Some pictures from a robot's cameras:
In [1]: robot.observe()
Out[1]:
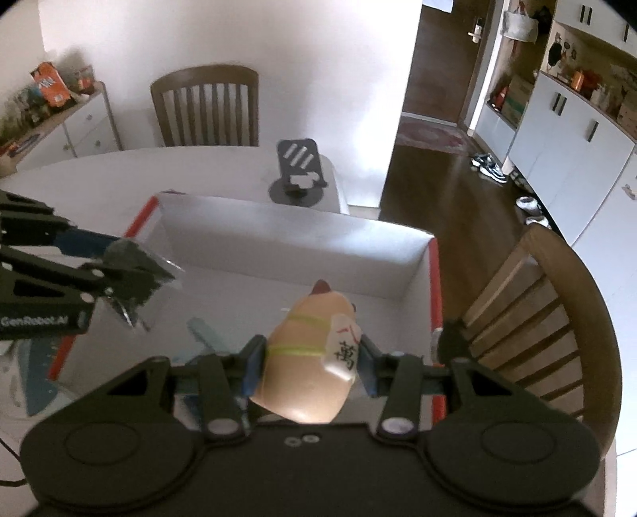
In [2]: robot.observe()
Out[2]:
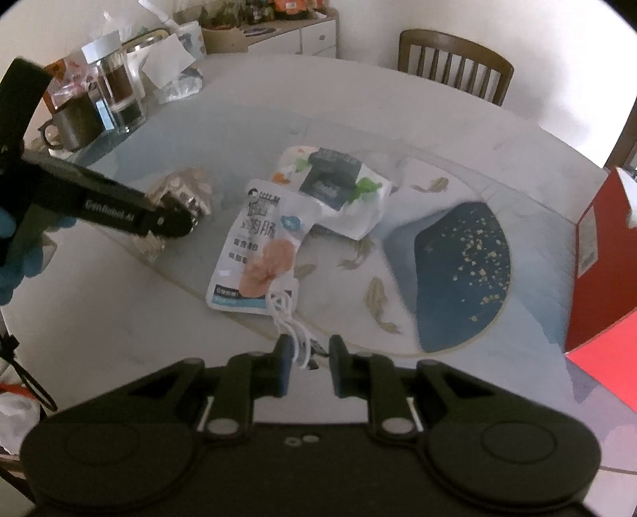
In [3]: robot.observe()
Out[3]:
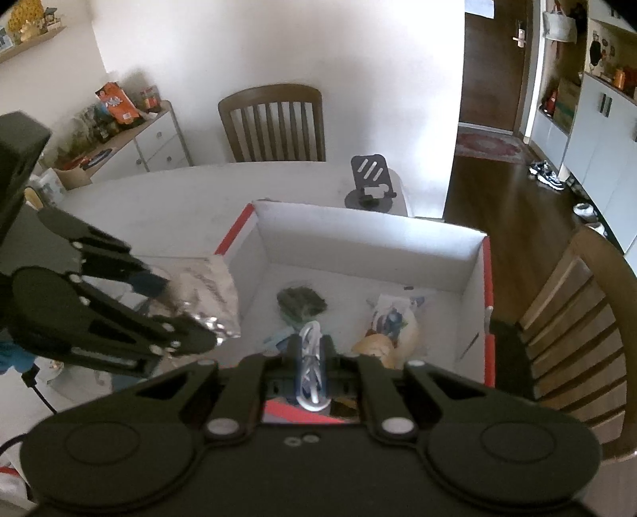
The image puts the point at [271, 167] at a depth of 24in.
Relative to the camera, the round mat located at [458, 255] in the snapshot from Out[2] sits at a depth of 10in.
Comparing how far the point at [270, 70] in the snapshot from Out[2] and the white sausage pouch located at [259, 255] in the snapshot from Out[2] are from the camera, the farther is the point at [270, 70] in the snapshot from Out[2].
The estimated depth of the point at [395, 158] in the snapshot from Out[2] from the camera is 13in.
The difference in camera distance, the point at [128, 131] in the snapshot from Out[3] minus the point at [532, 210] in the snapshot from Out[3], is -20in.
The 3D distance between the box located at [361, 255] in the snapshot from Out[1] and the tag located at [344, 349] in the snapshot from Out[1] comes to 7in.
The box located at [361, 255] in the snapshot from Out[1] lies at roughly 11in from the camera.
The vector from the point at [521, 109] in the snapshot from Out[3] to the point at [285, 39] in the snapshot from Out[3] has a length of 97in.
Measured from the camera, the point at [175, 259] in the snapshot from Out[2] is 10in away.
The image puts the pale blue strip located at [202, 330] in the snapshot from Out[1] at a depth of 11in.
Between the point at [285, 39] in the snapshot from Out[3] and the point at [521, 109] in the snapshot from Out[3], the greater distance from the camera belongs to the point at [521, 109] in the snapshot from Out[3].
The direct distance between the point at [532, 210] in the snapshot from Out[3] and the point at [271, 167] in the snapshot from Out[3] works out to 71in.
